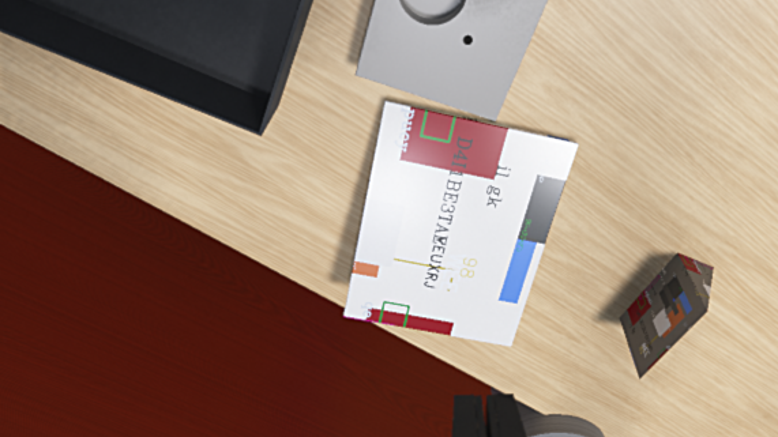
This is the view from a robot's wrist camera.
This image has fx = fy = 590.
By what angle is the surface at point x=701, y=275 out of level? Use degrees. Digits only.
90
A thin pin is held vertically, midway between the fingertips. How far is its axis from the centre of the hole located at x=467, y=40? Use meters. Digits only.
0.016
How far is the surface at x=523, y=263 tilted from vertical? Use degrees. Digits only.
77
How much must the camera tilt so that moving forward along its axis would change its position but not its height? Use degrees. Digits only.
55
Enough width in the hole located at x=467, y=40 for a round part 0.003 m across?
yes
